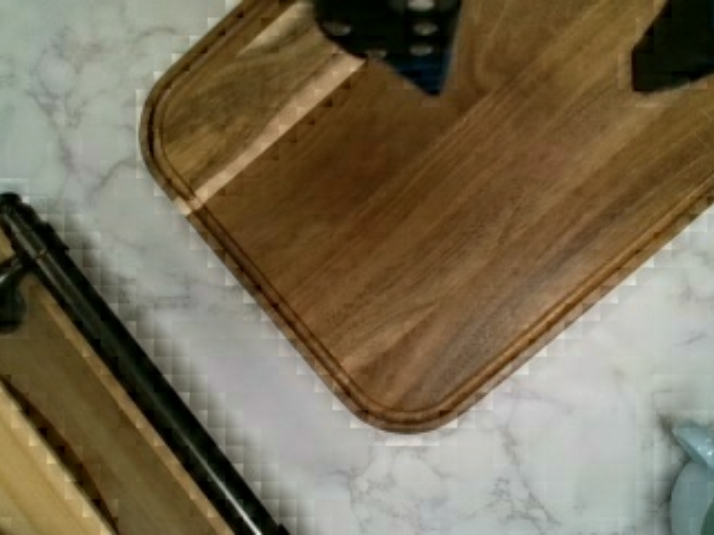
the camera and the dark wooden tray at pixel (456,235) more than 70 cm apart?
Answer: no
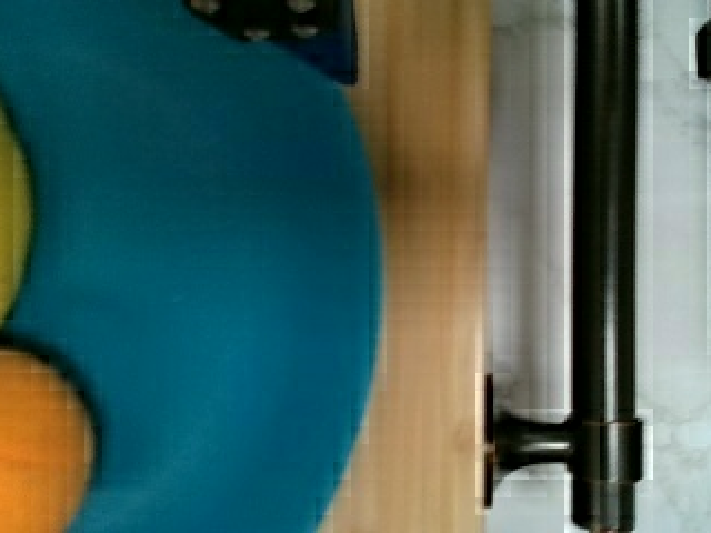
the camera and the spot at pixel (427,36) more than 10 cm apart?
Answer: yes
